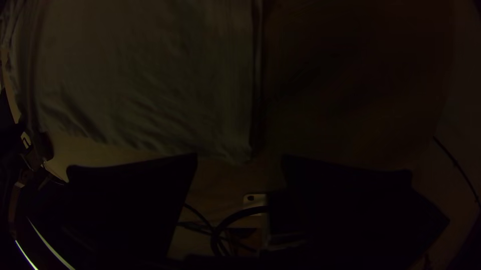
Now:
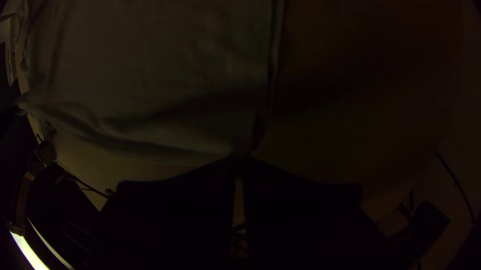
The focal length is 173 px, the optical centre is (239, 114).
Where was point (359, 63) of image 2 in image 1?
[352, 11]
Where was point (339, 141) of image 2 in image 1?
[341, 102]
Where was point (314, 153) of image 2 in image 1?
[314, 119]
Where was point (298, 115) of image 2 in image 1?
[291, 69]
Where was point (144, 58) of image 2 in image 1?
[118, 22]
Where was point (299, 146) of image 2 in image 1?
[296, 110]
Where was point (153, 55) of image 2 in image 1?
[127, 18]
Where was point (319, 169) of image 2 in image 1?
[321, 139]
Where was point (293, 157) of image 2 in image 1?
[290, 125]
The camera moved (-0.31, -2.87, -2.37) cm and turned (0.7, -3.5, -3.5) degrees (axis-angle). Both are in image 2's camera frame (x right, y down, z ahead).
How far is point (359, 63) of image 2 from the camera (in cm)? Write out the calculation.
In image 1: (352, 11)
Lens distortion: too large to triangulate
Depth ≈ 10.8 cm
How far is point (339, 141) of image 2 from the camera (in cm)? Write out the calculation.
In image 1: (341, 102)
Lens distortion: too large to triangulate
Depth ≈ 14.4 cm
